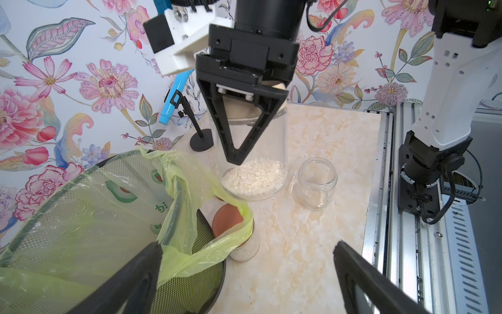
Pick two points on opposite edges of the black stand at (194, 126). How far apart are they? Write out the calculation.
Real size ≈ 21.3 cm
Opposite edges: (179, 91), (205, 150)
Size in pixels = sqrt((205 - 179)^2 + (150 - 91)^2) = 64 px
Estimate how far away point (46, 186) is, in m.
0.447
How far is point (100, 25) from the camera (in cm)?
47.2
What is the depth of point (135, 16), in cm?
53.6
